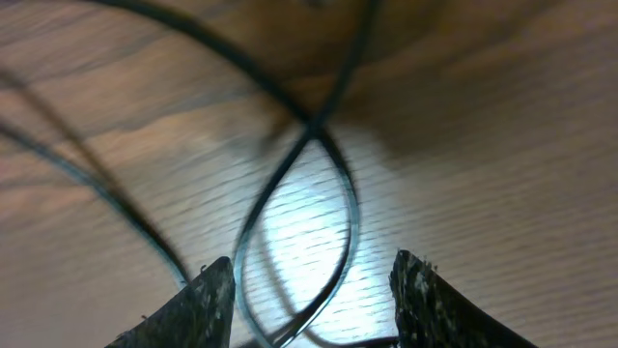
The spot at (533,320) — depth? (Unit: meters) 0.146
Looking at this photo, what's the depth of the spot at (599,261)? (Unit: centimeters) 13.4
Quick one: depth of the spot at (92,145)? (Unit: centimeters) 13.1
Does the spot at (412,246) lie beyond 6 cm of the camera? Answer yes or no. yes
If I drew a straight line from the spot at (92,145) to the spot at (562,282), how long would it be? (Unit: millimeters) 213
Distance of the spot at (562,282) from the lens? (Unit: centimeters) 13.8
